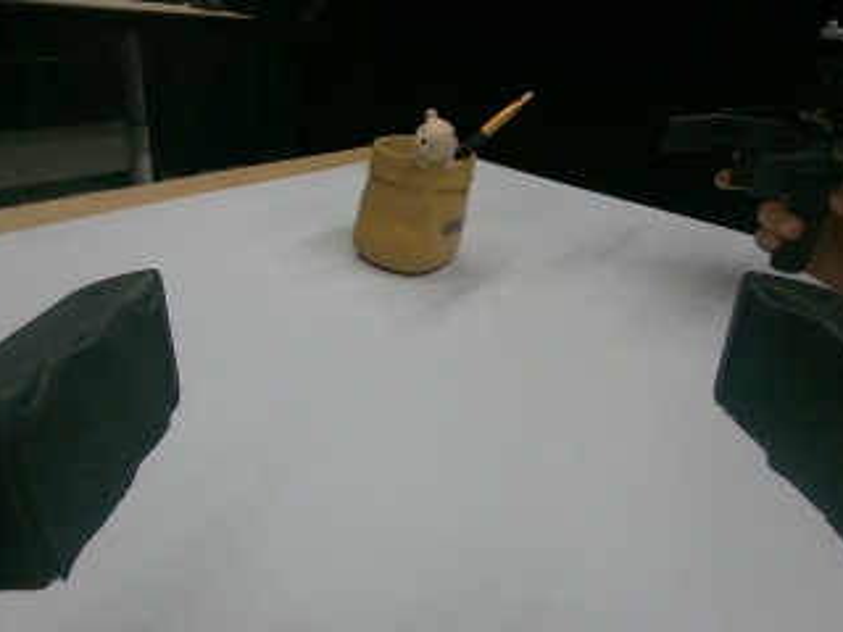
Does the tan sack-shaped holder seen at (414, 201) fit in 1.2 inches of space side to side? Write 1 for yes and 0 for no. 0
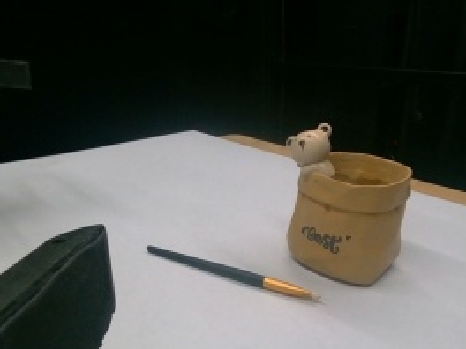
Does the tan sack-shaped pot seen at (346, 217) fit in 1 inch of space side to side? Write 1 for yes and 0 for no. 0
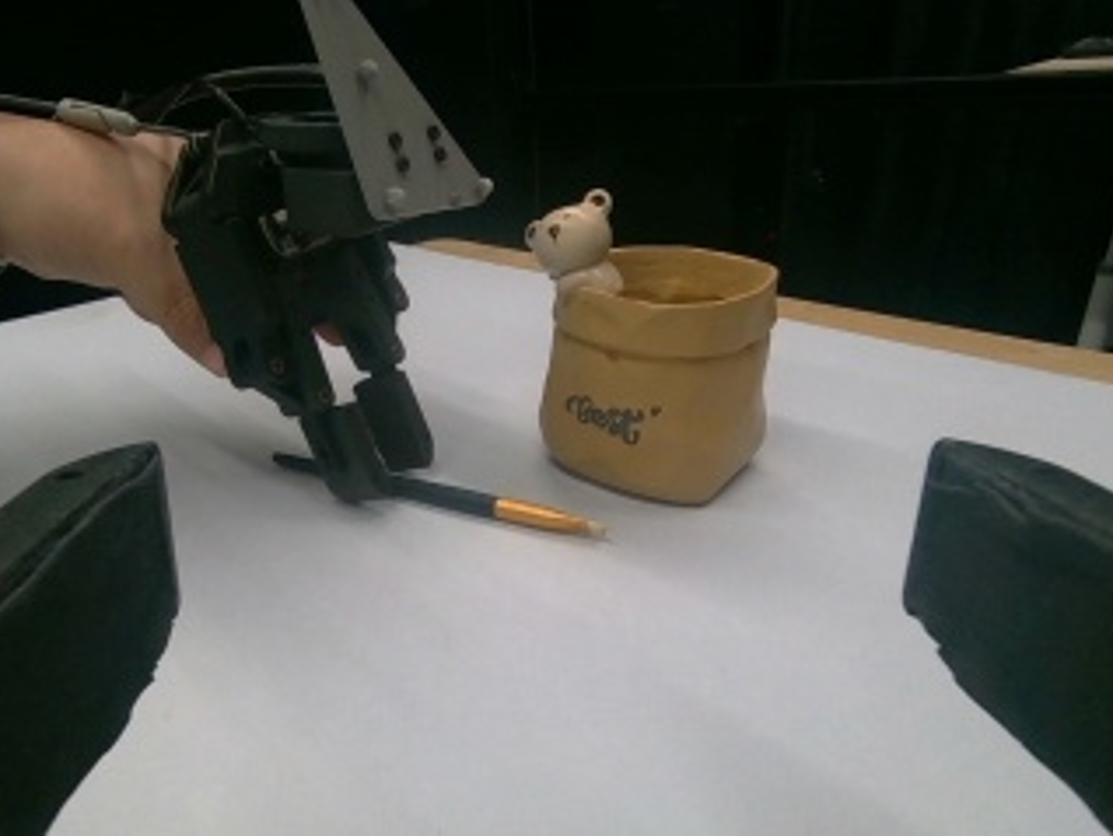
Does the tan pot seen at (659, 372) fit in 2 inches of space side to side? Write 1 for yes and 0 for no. 0
